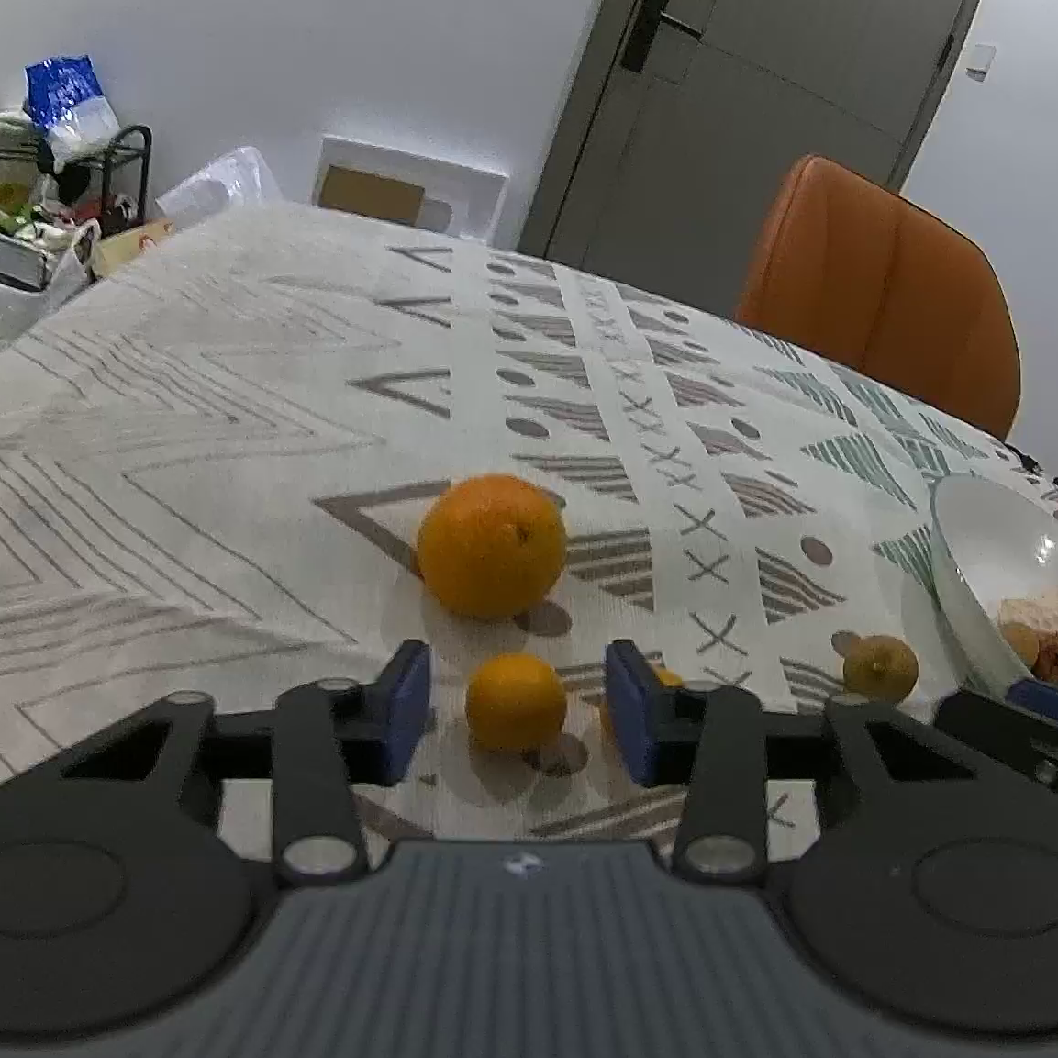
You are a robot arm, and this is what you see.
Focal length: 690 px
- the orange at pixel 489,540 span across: 0.043 metres
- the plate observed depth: 0.318 metres
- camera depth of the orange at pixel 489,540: 0.184 metres
